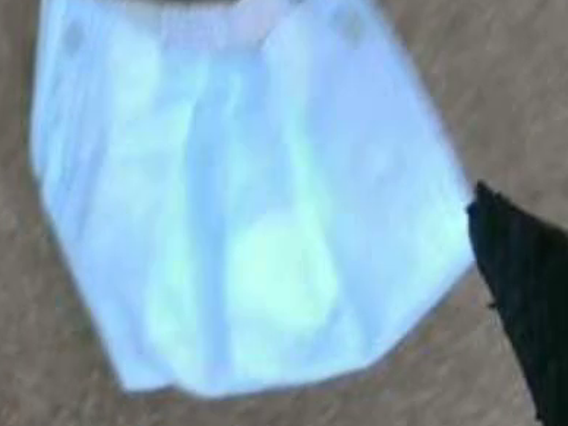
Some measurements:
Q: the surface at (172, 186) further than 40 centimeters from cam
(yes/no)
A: no
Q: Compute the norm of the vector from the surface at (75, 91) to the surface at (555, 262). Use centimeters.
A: approx. 12.3 centimeters
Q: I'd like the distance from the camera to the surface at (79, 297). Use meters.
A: approx. 0.193 meters
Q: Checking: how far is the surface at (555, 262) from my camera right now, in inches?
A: approx. 4.5 inches
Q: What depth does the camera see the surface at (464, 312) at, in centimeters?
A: approx. 22.8 centimeters
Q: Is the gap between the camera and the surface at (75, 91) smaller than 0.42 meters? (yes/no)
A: yes
